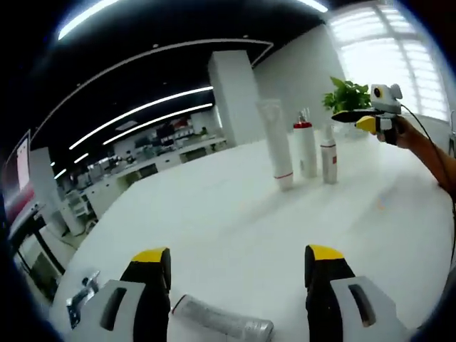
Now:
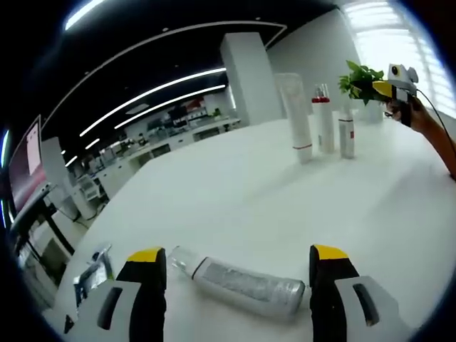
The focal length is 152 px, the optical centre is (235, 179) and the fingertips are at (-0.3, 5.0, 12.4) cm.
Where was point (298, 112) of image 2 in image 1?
[279, 140]
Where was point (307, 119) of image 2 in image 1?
[288, 147]
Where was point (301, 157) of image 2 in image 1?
[282, 184]
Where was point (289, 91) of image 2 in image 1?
[270, 119]
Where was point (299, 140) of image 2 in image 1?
[280, 168]
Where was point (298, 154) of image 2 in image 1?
[279, 182]
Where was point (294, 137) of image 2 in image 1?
[275, 165]
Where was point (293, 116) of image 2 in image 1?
[273, 145]
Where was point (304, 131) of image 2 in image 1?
[285, 159]
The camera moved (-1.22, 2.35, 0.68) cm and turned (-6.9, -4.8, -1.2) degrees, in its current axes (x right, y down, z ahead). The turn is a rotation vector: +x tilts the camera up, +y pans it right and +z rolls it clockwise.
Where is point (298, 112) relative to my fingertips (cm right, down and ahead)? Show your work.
Match in image 1: (279, 140)
Lens distortion: too large to triangulate
Depth by eye ≈ 25.1 cm
Right of the camera ≈ 12.1 cm
Down from the camera ≈ -12.8 cm
Offset = (right, down, depth) − fingertips = (12.1, -12.8, 25.1) − (-0.3, 5.0, 12.4) = (12.4, -17.8, 12.7) cm
Between the fingers? no
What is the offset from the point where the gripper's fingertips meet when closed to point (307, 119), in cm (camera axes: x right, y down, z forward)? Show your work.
Match in image 1: (288, 147)
Lens distortion: too large to triangulate
Depth by eye ≈ 26.4 cm
Right of the camera ≈ 14.6 cm
Down from the camera ≈ -12.1 cm
Offset = (right, down, depth) − fingertips = (14.6, -12.1, 26.4) − (-0.3, 5.0, 12.4) = (14.9, -17.1, 14.0) cm
Between the fingers? no
